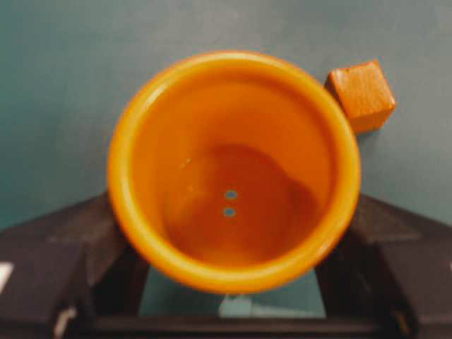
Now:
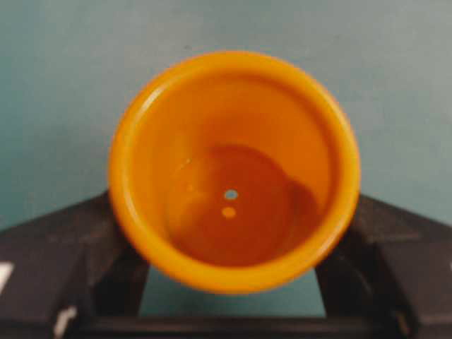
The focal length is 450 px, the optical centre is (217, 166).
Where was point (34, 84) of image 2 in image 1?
out of view
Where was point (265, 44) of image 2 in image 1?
out of view
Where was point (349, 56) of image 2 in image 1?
out of view
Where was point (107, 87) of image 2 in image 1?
out of view
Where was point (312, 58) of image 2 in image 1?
out of view
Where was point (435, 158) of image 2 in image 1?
out of view
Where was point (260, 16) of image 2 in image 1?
out of view
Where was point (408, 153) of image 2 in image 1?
out of view
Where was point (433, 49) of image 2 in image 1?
out of view
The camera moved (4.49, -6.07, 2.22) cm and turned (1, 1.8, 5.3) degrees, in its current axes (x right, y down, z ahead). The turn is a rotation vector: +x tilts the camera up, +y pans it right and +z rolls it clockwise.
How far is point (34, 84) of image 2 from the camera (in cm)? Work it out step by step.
In image 1: out of view, so can't triangulate
Estimated depth ≈ 22.7 cm
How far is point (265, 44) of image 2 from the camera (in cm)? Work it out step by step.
In image 1: out of view, so can't triangulate
Estimated depth ≈ 23.3 cm
